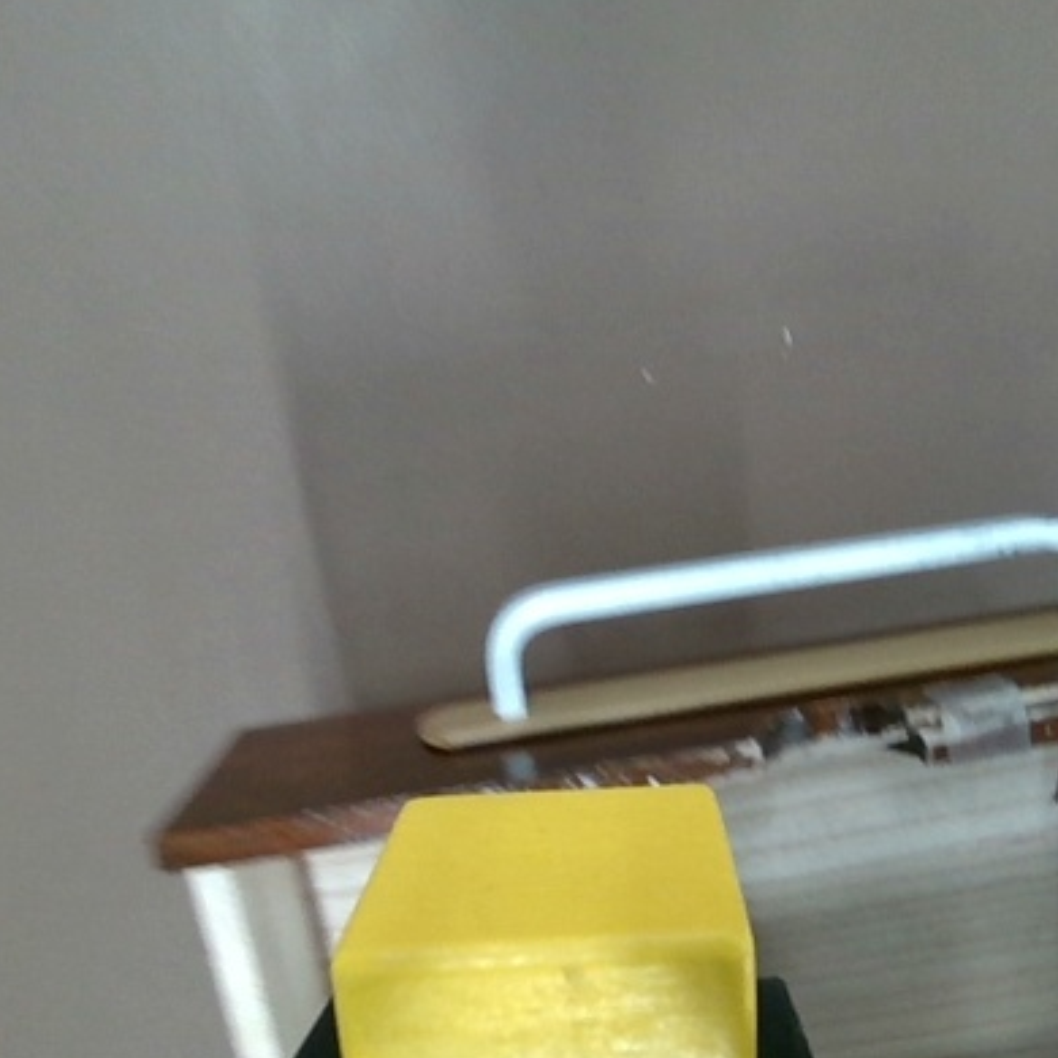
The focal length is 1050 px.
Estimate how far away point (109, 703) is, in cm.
40.6
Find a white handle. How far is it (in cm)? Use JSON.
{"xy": [774, 571], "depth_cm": 26.6}
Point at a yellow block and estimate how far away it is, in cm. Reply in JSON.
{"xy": [546, 961], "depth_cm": 12.3}
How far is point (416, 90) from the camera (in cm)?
35.5
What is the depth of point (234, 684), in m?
0.410
